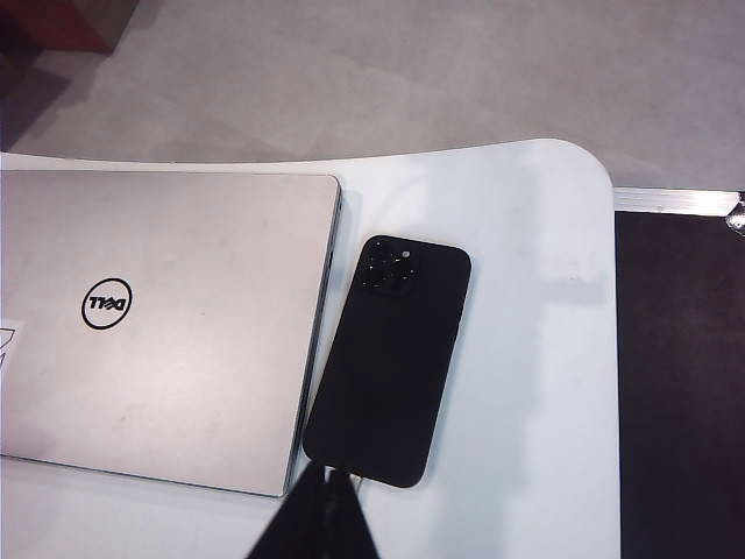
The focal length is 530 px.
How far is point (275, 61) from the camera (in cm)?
143.9
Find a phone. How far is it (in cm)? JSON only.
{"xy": [390, 355], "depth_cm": 34.6}
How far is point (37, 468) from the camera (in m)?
0.375
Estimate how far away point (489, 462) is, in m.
0.327
